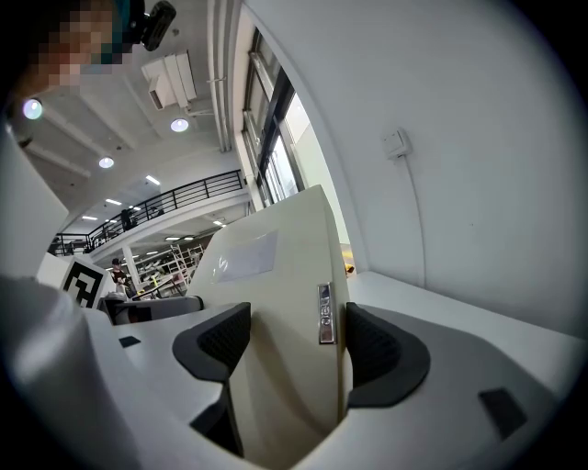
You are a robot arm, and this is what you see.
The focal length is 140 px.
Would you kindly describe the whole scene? A wide-angle view shows a gripper's black fingers on either side of a cream-coloured, folder-like object with a pale label on its face and a shiny metal piece on its edge. A plain white wall with a small white fixture and a cable is on the right, next to tall windows. In the background is a high-ceilinged room with round lights and an upper level with a black railing, and a black-and-white square marker is on the left.
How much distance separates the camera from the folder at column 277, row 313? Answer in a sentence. The z-distance from the camera to the folder at column 277, row 313 is 0.087 m.
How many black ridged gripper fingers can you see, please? Two fingers.
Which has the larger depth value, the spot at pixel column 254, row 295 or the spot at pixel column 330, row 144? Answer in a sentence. Of the spot at pixel column 254, row 295 and the spot at pixel column 330, row 144, the more remote from the camera is the spot at pixel column 330, row 144.
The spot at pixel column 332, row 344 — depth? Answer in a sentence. The estimated depth of the spot at pixel column 332, row 344 from the camera is 0.061 m.
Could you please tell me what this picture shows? It shows a gripper with black ridged fingers around a flat, cream-coloured object that looks like a folder or file box, inside a large, bright room.
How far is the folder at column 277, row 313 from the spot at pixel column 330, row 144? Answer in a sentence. A string stretched from the folder at column 277, row 313 to the spot at pixel column 330, row 144 would measure 0.733 m.
